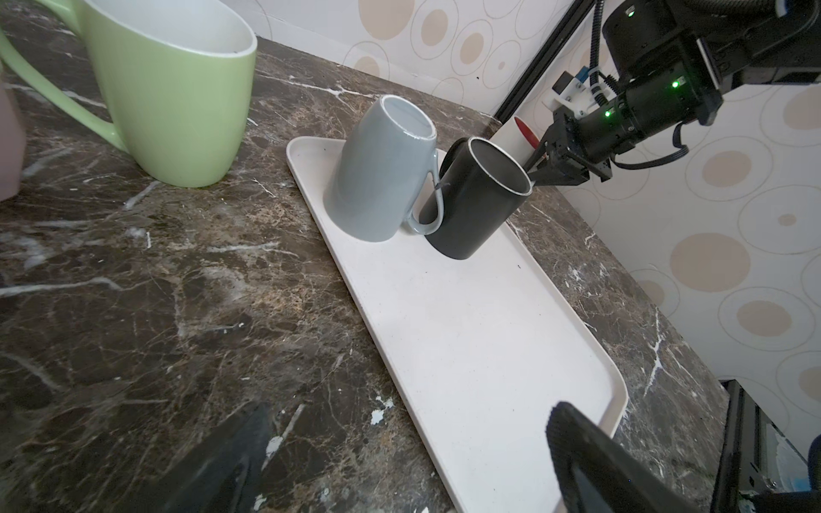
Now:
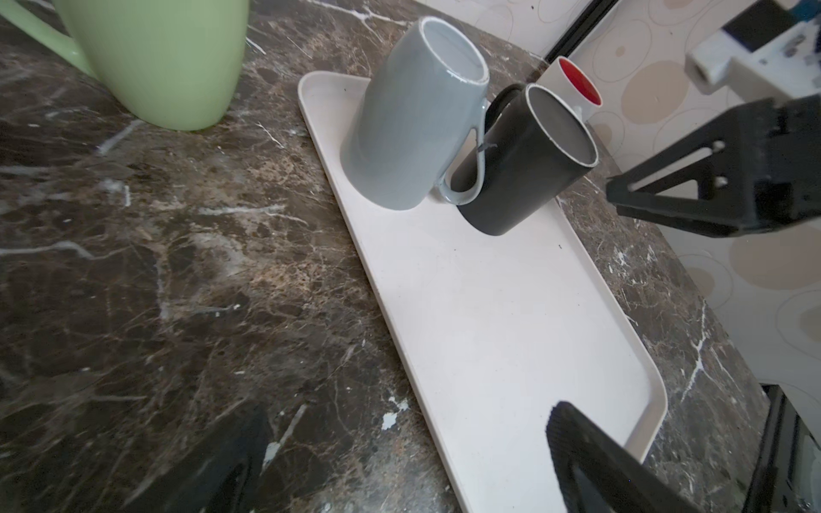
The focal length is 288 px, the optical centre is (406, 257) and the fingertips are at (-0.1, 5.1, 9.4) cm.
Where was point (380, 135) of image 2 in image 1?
[356, 182]
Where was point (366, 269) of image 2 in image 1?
[350, 291]
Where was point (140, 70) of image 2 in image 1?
[166, 142]
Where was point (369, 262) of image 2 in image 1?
[353, 285]
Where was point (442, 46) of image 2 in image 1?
[398, 114]
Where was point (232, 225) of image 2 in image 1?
[235, 260]
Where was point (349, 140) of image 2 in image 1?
[330, 188]
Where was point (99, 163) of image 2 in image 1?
[125, 216]
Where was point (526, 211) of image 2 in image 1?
[482, 237]
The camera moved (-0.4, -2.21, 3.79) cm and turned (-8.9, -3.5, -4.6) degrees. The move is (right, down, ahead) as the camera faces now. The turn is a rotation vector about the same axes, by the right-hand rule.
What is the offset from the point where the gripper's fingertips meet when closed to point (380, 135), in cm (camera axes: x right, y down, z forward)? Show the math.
Match in image 1: (356, 182)
Lens distortion: small
Without the rotation = (356, 182) rotated by (8.9, 3.5, 4.6) degrees = (380, 129)
Shift in y = 129 - 135 = -6 px, too small to triangulate
Depth by eye ~ 19.1 cm
Right of the camera ~ -1.7 cm
Down from the camera ~ -7.6 cm
From the fingertips = (right, down, depth) - fingertips = (-1.7, -7.6, 19.1) - (-0.1, 5.1, 9.4) = (-1.6, -12.7, 9.7) cm
Between the fingers? no
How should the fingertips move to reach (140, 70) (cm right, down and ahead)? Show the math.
Match in image 1: (166, 142)
Lens distortion: small
Without the rotation = (166, 142) rotated by (8.9, 3.5, 4.6) degrees = (188, 74)
Shift in x = 188 - 140 = 48 px
Pixels from centre = 188 - 406 = -218 px
Depth = (focal length * move right - pixels from centre * move ahead) / shift = (288 * (-0.4) - (-218) * 3.79) / 48 = (-115.2 - (-826.22)) / 48 = 711.02 / 48 = 14.8 cm
Right of the camera ~ -13.7 cm
Down from the camera ~ -9.0 cm
From the fingertips = (right, down, depth) - fingertips = (-13.7, -9.0, 14.8) - (-0.1, 5.1, 9.4) = (-13.6, -14.1, 5.4) cm
Between the fingers? no
